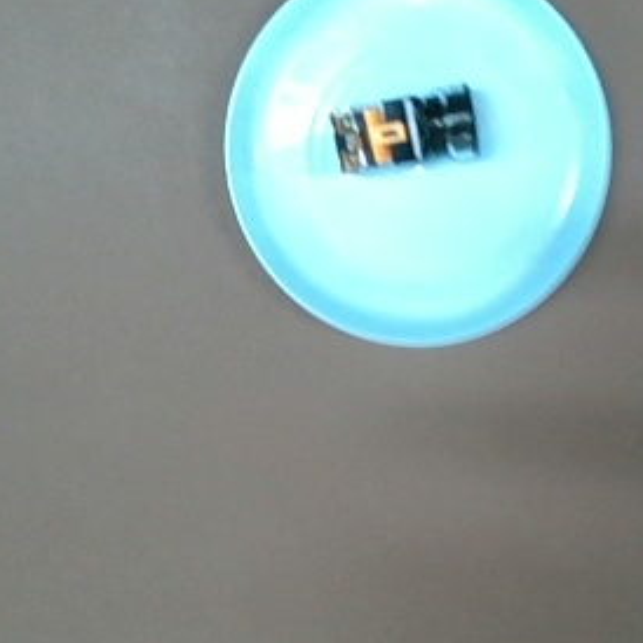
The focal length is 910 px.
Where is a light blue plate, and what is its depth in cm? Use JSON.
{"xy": [472, 275], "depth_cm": 46.1}
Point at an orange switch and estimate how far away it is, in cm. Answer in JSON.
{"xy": [407, 132], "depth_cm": 41.8}
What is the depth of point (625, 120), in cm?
45.0
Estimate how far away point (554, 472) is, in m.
0.49
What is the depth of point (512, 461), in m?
0.49
